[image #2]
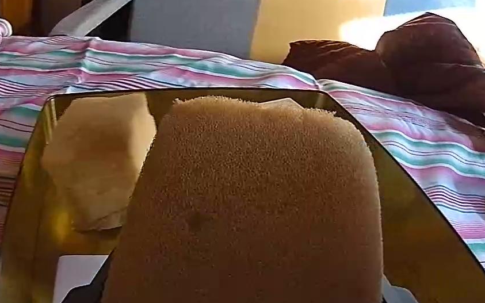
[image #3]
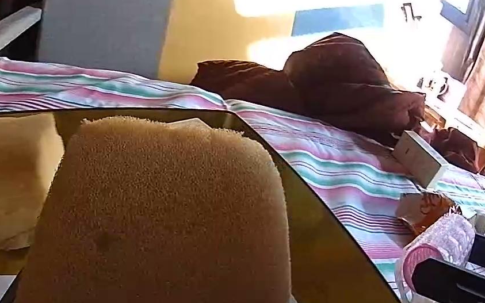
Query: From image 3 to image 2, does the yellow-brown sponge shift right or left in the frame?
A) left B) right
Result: B
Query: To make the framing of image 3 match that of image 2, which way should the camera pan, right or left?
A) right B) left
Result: B
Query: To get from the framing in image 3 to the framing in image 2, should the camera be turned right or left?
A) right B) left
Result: B
